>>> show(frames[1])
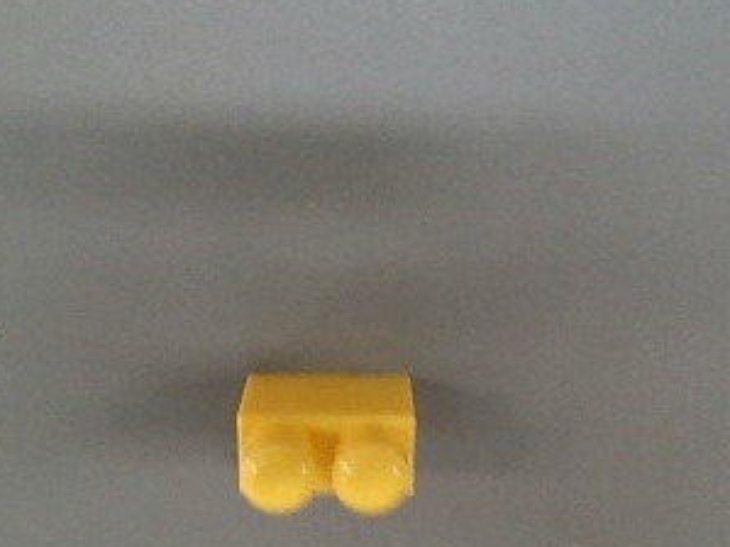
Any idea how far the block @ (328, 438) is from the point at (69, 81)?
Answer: 15.4 centimeters
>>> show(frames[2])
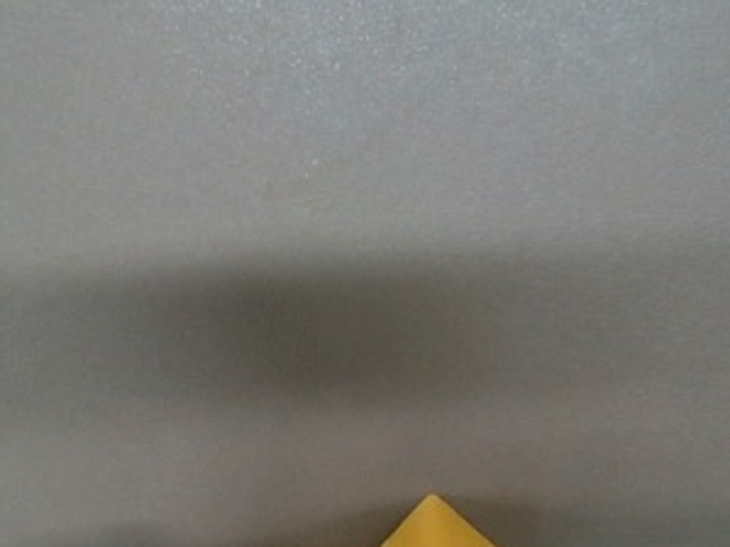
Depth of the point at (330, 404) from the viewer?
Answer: 19.6 centimeters
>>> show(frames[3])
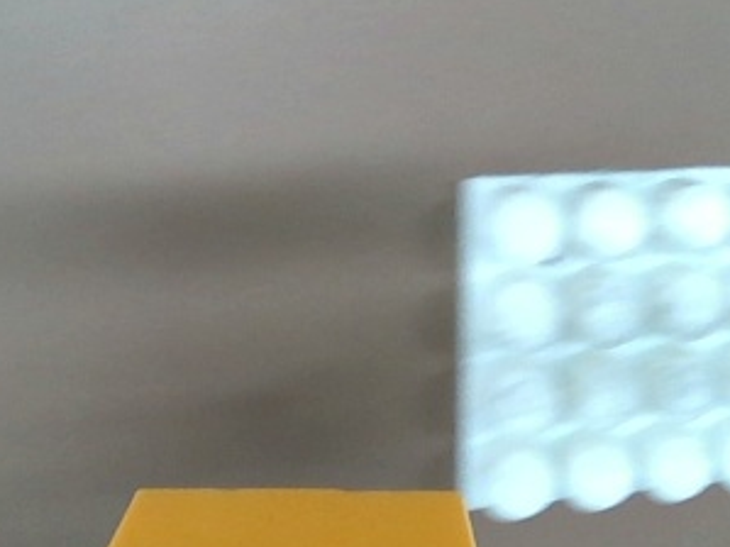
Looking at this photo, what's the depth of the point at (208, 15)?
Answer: 31.1 centimeters
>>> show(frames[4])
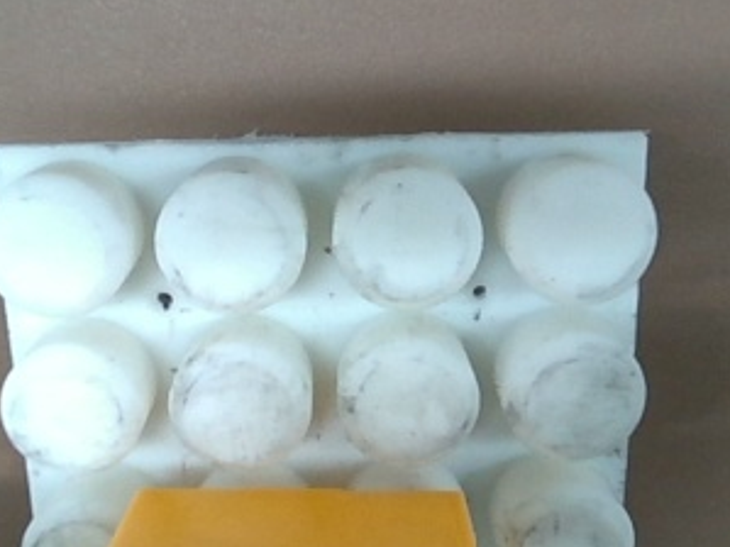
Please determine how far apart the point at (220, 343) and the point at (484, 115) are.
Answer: 6.9 centimeters
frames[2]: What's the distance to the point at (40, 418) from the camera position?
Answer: 19.8 centimeters
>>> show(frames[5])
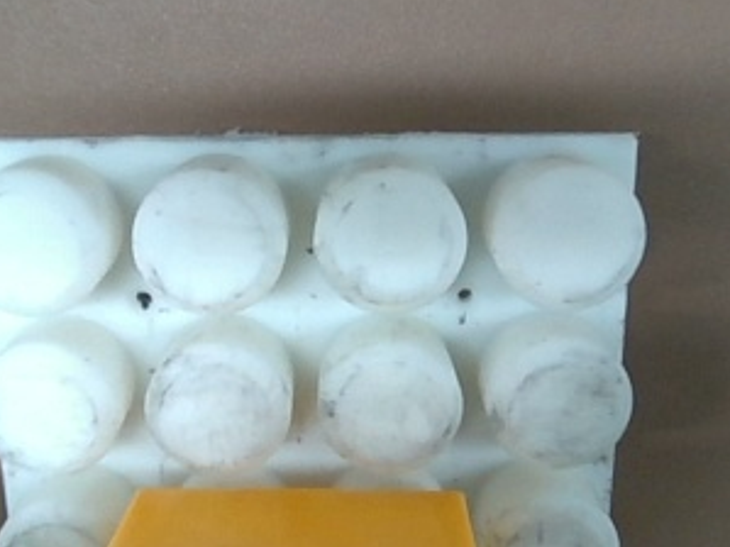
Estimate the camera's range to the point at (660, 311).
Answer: 19.7 centimeters
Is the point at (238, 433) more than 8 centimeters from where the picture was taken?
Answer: Yes
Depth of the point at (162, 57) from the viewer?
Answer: 18.1 centimeters
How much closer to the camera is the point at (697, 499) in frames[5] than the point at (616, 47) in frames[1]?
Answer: 11.9 centimeters
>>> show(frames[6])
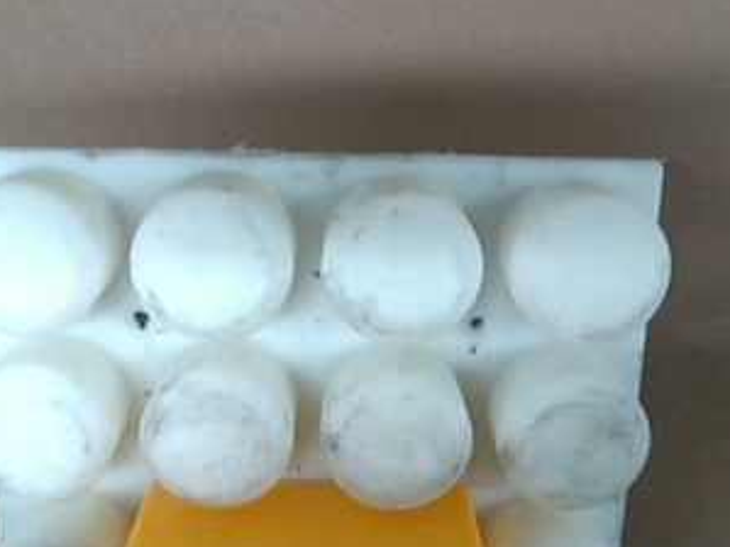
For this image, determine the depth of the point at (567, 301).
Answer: 15.7 centimeters
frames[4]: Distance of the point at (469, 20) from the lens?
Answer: 18.4 centimeters
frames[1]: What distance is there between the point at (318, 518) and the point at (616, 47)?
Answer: 21.4 centimeters
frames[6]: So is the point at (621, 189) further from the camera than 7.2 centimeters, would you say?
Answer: Yes
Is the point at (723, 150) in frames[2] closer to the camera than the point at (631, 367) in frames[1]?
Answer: Yes
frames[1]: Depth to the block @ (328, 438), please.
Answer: 32.7 centimeters
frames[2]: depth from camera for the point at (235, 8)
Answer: 18.4 centimeters
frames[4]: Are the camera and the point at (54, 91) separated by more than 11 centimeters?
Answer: Yes
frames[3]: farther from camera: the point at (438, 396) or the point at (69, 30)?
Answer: The point at (438, 396)
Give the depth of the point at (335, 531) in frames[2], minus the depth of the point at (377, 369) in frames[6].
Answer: 3.1 centimeters
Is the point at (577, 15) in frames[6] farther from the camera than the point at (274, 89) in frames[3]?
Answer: No
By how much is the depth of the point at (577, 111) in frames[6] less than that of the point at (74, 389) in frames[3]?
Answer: 15.5 centimeters
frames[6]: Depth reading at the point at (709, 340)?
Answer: 18.9 centimeters
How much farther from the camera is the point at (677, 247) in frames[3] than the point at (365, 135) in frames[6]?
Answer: 16.4 centimeters
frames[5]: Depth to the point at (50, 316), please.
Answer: 18.4 centimeters
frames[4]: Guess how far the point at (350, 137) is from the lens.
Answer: 18.4 centimeters
